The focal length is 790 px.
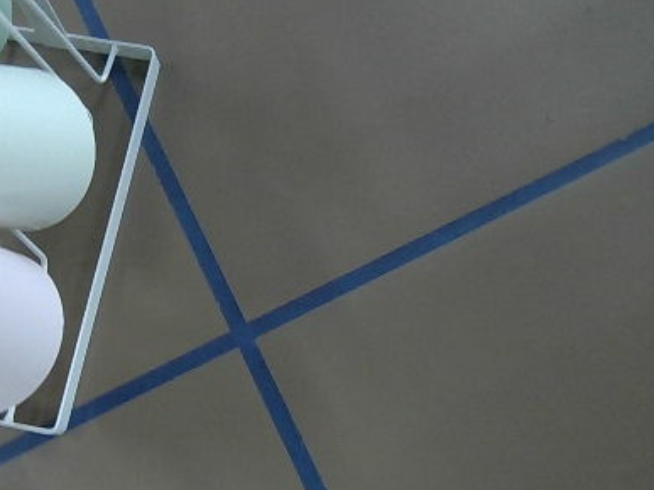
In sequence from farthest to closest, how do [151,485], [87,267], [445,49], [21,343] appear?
[445,49], [87,267], [151,485], [21,343]

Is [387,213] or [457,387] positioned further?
[387,213]

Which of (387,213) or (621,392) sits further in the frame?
(387,213)

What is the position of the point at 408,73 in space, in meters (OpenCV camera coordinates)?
(0.046, -0.098, 0.470)

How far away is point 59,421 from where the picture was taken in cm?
40.7

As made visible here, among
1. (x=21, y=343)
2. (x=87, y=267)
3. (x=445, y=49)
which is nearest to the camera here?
(x=21, y=343)

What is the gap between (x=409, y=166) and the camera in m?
0.45

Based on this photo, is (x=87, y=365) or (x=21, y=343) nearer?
(x=21, y=343)

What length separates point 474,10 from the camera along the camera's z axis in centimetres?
48.1

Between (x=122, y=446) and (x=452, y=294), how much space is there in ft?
0.64

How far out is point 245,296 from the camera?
1.416 feet

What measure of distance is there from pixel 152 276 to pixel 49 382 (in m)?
0.08

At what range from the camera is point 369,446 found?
406 millimetres

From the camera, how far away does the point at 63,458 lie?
406 mm

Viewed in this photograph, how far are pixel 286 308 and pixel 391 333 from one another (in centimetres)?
5.8

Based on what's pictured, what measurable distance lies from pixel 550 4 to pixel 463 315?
19.2 centimetres

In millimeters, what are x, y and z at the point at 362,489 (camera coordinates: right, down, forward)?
(19, 126, 400)

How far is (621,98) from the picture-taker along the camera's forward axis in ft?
1.52

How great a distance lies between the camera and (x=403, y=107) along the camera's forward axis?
0.46m

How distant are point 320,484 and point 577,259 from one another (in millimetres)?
182

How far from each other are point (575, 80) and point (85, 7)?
11.58 inches

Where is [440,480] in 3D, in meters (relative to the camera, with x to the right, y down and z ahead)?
(0.058, 0.121, 0.400)

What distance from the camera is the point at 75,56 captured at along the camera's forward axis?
43.5cm
